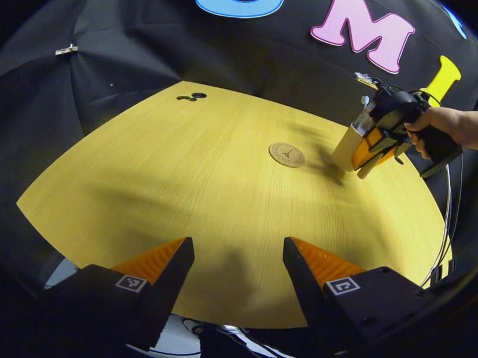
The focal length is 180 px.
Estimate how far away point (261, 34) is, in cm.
47.8
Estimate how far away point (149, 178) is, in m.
0.290
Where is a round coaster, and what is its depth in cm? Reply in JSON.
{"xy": [285, 153], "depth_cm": 44.2}
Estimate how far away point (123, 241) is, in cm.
19.0
